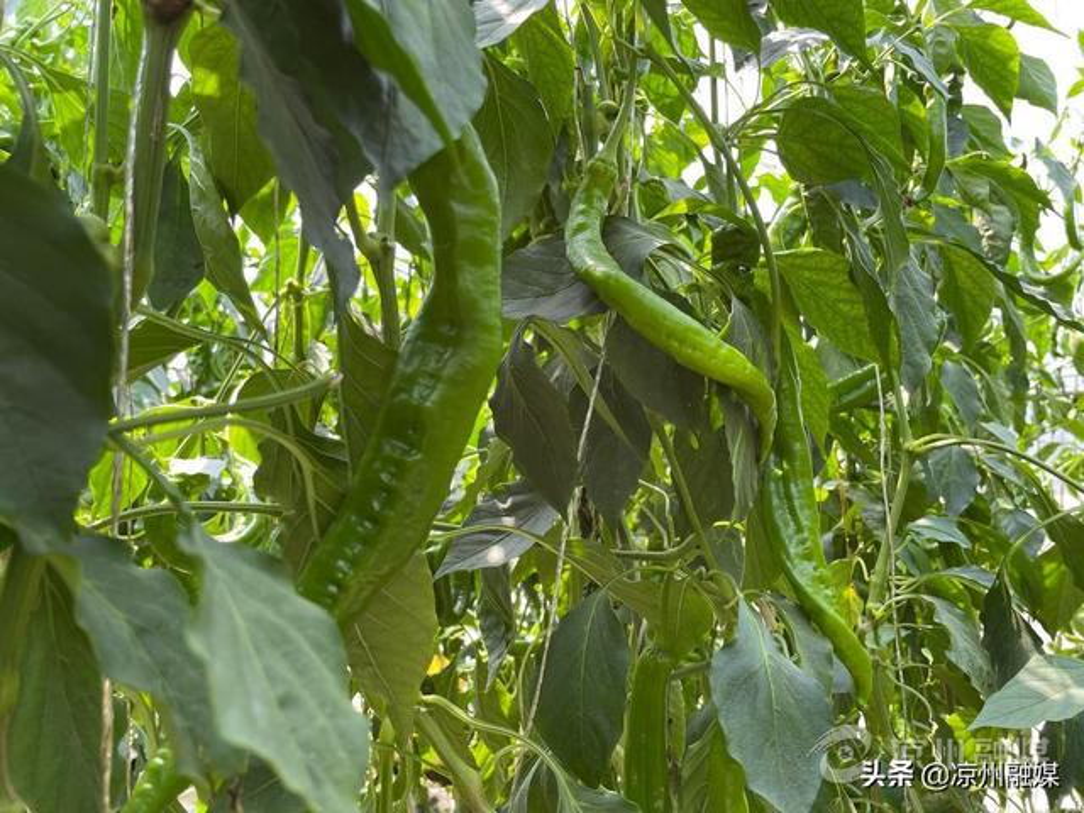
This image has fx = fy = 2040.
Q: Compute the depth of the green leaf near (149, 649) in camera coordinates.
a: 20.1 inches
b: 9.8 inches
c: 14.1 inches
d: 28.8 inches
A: d
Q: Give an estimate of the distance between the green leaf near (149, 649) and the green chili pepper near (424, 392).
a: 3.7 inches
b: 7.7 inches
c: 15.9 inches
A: b
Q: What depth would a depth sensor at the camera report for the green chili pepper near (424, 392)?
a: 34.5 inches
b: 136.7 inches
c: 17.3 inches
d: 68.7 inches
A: a
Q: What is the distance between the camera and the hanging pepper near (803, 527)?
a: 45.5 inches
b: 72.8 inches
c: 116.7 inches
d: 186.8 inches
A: a
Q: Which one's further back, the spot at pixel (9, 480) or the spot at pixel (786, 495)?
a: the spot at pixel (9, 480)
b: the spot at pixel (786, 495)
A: b
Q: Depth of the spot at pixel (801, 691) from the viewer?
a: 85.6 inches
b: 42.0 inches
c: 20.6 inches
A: b
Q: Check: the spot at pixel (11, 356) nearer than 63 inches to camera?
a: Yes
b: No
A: a
